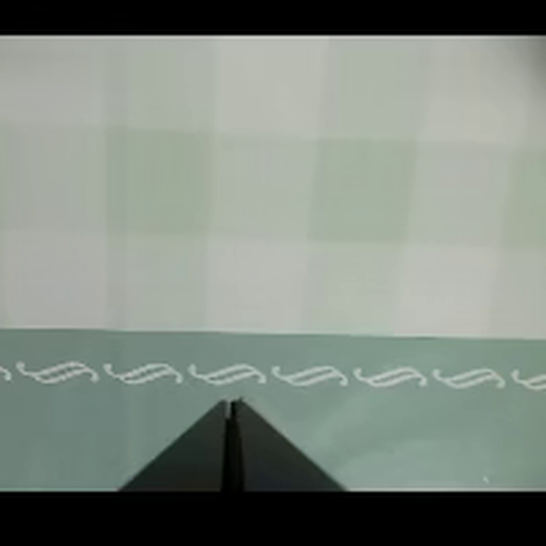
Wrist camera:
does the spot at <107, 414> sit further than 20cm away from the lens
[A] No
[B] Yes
B
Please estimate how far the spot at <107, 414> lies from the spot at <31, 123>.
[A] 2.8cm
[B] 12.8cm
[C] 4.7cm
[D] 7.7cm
B
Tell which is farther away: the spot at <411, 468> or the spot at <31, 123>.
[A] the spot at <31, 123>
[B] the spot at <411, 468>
B
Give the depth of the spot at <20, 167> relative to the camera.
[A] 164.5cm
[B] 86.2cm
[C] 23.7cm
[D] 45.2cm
C
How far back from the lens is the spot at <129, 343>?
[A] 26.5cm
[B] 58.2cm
A
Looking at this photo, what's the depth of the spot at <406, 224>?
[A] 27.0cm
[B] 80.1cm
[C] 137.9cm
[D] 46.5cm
A
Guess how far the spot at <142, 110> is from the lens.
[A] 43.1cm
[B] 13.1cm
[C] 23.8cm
C
